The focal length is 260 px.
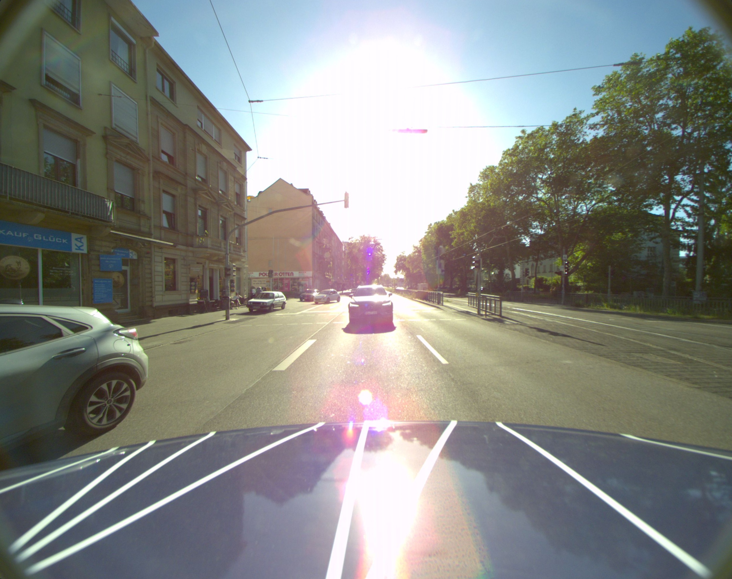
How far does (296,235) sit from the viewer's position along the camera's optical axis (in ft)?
162

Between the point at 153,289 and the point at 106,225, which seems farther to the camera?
the point at 153,289

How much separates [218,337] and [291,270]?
41.3 metres

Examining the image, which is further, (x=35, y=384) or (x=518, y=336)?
(x=518, y=336)

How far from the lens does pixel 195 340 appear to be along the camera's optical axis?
30.7 feet

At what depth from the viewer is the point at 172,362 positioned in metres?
6.36

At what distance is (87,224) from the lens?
952 centimetres

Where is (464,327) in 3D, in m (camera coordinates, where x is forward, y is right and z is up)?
(10.20, 3.87, -1.38)

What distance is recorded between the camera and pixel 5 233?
786 cm

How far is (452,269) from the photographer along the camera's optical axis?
227 feet

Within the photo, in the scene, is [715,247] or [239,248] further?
[715,247]

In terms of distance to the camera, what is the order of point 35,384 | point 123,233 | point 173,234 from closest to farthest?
point 35,384
point 123,233
point 173,234

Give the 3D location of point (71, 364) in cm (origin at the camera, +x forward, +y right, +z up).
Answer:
(269, -309, -75)

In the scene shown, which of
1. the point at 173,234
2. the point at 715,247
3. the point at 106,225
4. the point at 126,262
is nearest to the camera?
the point at 106,225

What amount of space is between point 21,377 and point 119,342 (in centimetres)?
100

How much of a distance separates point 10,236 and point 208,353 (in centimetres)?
751

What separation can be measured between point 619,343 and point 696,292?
1929 centimetres

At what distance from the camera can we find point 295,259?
49.6 metres

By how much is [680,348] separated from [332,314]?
554 inches

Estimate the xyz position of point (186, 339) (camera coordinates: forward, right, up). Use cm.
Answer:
(936, -659, -170)

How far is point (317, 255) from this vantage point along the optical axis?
52.6 m

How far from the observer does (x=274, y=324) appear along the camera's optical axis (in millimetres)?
12769

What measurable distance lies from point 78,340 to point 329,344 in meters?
5.40
